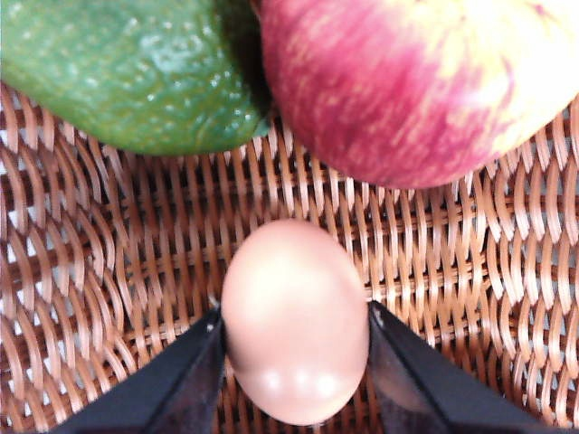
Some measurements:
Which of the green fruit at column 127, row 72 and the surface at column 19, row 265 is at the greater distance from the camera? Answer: the surface at column 19, row 265
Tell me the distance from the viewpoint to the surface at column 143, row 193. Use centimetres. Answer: 14.0 centimetres
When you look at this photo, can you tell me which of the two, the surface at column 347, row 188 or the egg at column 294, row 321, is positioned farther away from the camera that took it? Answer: the surface at column 347, row 188
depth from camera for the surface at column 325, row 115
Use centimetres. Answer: 8.0 centimetres
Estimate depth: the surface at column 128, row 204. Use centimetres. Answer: 14.0 centimetres
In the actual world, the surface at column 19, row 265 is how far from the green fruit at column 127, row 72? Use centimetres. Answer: 6.5 centimetres
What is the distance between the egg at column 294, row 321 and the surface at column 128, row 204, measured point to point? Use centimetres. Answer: 7.3 centimetres
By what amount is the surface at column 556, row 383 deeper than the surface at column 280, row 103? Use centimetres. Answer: 3.8 centimetres
